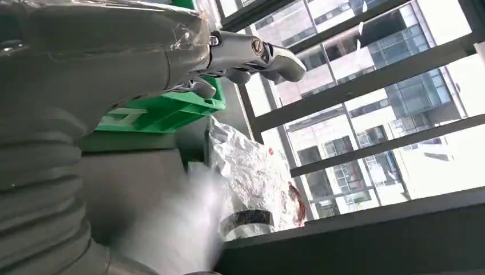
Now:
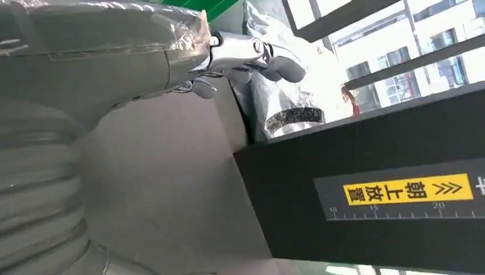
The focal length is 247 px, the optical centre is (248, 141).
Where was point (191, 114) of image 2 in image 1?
[150, 222]
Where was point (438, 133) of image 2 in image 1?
[353, 254]
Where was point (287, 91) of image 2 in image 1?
[240, 194]
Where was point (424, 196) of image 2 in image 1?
out of view
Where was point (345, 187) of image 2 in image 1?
out of view
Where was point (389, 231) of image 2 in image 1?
out of view
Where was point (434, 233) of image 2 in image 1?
out of view
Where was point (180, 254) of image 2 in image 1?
out of view
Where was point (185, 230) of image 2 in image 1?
out of view
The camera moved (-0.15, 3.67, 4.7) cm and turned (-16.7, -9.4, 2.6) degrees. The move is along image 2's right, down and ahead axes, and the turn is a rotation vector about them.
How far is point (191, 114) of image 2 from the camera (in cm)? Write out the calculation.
Same point in image 1: (150, 222)
Lens distortion: small
Corrected for the turn = (150, 222) rotated by (16.7, 9.4, -2.6) degrees = (200, 148)
Shift in y = 148 - 114 = 34 px
Pixels from centre = 148 - 141 = 7 px
Depth = (focal length * move down - pixels from centre * move ahead) / shift = (247 * 3.67 - 7 * 4.7) / 34 = (906.49 - 32.9) / 34 = 873.59 / 34 = 25.7 cm
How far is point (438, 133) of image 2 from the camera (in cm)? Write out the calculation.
Same point in image 1: (353, 254)
Lens distortion: small
Corrected for the turn = (353, 254) rotated by (16.7, 9.4, -2.6) degrees = (397, 175)
Shift in y = 175 - 133 = 42 px
Pixels from centre = 175 - 141 = 34 px
Depth = (focal length * move down - pixels from centre * move ahead) / shift = (247 * 3.67 - 34 * 4.7) / 42 = (906.49 - 159.8) / 42 = 746.69 / 42 = 17.8 cm
